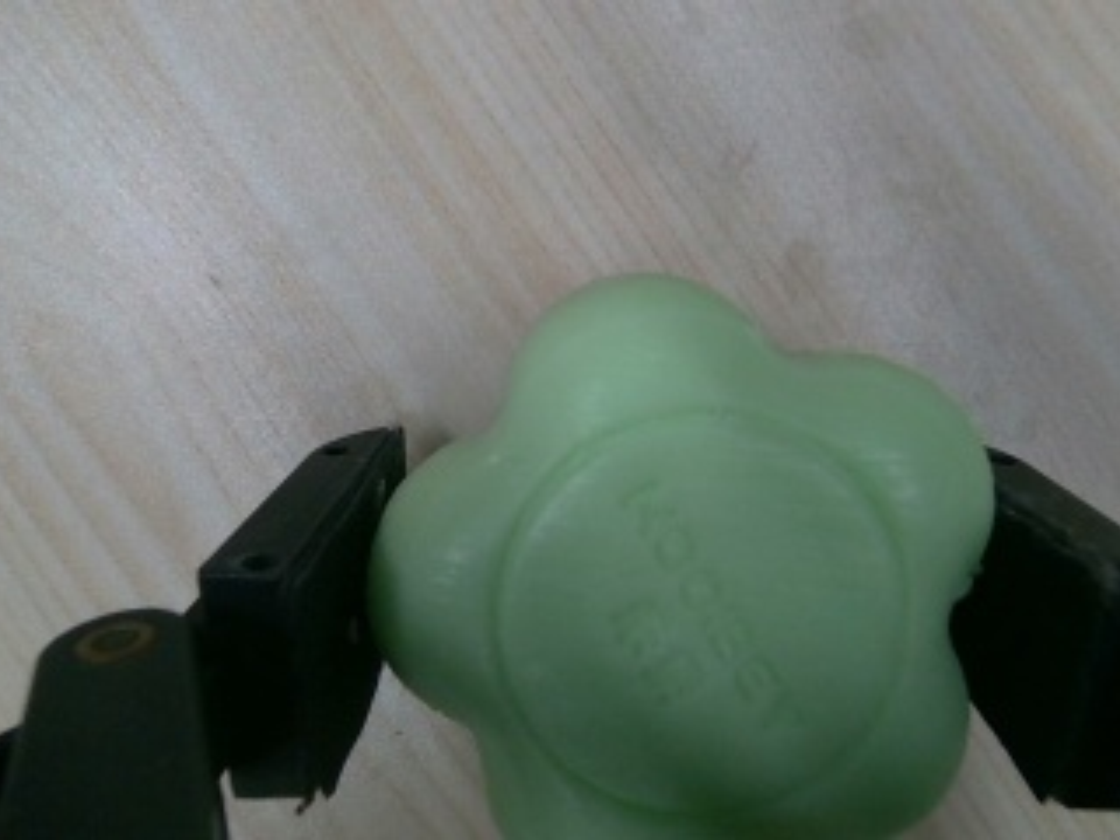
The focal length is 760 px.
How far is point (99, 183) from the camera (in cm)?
10.2
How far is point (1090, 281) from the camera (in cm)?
10.4
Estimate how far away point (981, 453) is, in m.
0.067
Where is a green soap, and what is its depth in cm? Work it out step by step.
Location: (670, 572)
Opposite edges: (376, 558), (978, 558)
Size in the image = 978 - 376 = 602 px
Actual size: about 5.3 cm
Depth = focal length * actual size / size in the image = 760 * 5.3 / 602 = 6.7 cm
